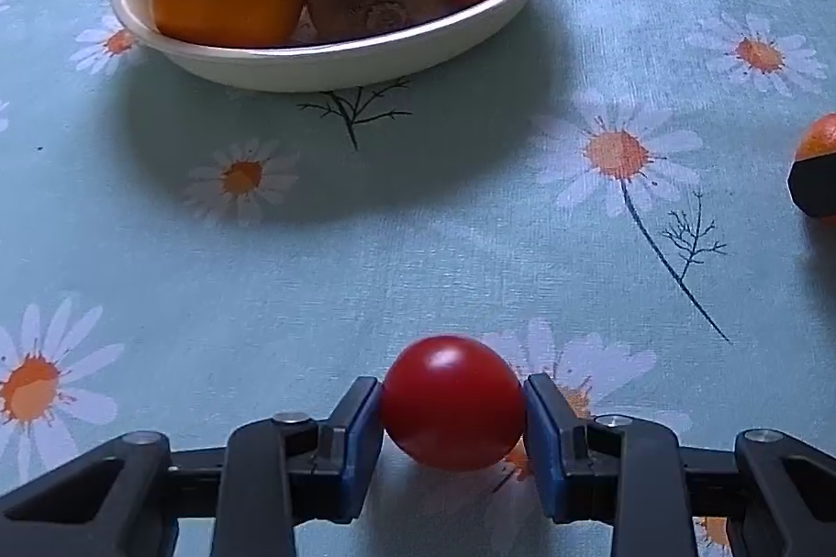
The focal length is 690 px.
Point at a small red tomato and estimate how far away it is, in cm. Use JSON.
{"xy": [452, 404], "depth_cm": 13.6}
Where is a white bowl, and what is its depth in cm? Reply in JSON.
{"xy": [391, 56], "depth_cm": 22.2}
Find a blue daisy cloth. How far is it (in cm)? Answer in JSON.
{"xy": [24, 242], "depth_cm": 21.2}
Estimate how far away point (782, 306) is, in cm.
18.8
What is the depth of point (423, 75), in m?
0.26
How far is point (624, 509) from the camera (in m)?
0.08
